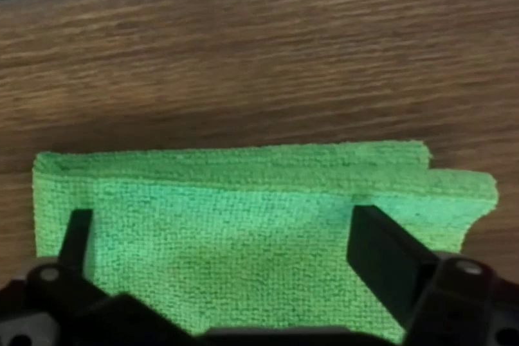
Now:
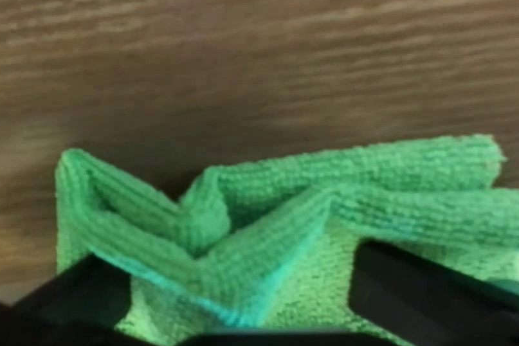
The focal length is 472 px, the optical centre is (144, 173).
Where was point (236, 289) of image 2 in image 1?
out of view
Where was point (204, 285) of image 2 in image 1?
out of view
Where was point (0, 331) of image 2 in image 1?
on the gripper
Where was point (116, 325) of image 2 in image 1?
on the gripper
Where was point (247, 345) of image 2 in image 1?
on the gripper
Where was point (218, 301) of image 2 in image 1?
out of view
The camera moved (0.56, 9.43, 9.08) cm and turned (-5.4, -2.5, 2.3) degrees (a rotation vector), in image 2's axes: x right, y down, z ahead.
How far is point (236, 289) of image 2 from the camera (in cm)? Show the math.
Match in image 1: out of view, so can't triangulate
Estimated depth ≈ 11.3 cm
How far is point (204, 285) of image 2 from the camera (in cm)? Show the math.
Match in image 1: out of view, so can't triangulate
Estimated depth ≈ 11.2 cm
